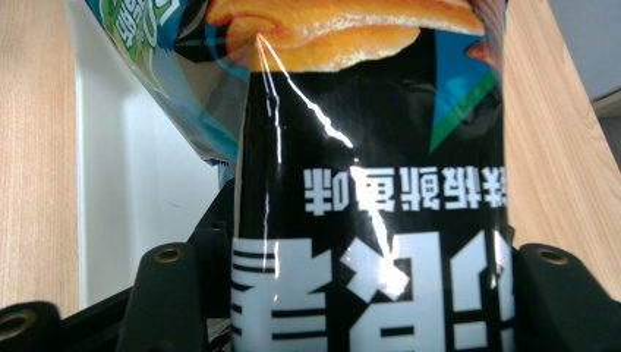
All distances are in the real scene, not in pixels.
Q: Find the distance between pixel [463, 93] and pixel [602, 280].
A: about 34.3 centimeters
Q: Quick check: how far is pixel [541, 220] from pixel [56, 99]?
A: about 39.9 centimeters
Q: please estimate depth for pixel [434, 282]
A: about 6.1 centimeters
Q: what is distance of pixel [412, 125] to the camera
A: about 6.2 centimeters
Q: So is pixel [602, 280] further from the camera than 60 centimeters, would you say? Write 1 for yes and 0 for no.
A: 0
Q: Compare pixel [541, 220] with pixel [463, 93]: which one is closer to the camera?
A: pixel [463, 93]
